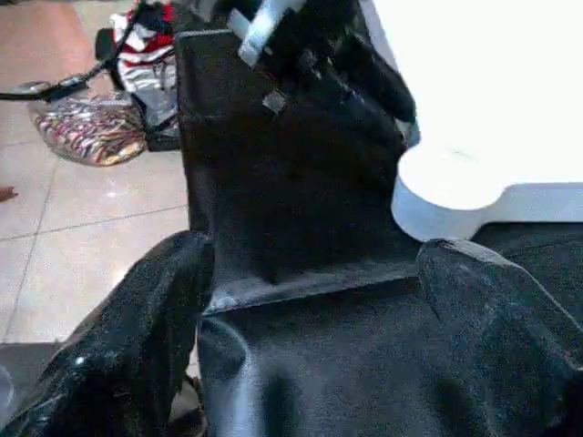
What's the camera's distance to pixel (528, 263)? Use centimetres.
Approximately 20.9 centimetres

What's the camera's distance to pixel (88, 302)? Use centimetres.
Approximately 93.8 centimetres

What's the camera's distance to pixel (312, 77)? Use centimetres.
Approximately 22.3 centimetres

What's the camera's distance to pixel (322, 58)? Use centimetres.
Approximately 22.3 centimetres

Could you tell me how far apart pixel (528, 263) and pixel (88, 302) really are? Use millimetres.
Approximately 1022 millimetres

